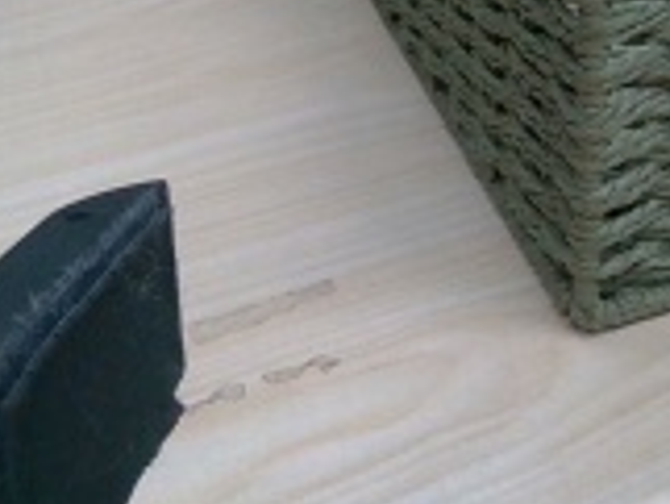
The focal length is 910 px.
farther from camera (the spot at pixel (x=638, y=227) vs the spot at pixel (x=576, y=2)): the spot at pixel (x=638, y=227)
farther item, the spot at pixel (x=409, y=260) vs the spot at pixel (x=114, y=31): the spot at pixel (x=114, y=31)
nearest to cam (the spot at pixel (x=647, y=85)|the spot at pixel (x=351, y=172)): the spot at pixel (x=647, y=85)
